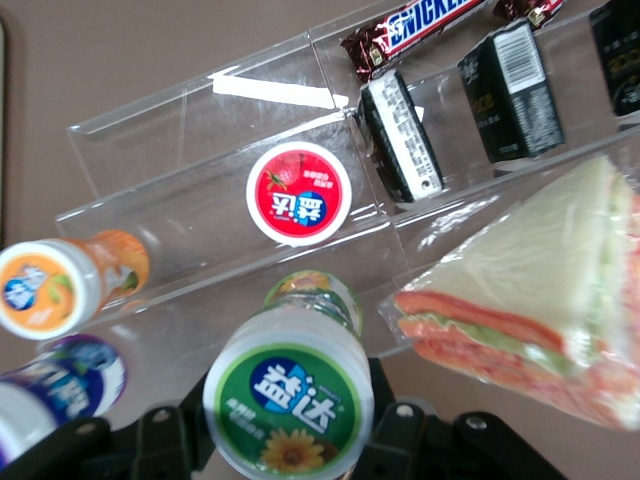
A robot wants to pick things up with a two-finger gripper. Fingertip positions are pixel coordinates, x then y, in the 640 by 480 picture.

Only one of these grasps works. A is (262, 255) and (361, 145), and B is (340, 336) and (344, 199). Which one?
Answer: A

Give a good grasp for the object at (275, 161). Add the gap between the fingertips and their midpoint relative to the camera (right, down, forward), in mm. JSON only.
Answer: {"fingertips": [[300, 258], [306, 130]], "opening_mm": 76, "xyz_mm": [-12, -27, 230]}

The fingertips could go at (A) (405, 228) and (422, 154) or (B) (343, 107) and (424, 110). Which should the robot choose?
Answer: B

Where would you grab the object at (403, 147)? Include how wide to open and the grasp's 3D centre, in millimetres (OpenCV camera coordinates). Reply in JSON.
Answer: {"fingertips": [[379, 209], [448, 174]], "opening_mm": 50, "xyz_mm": [59, -32, 255]}

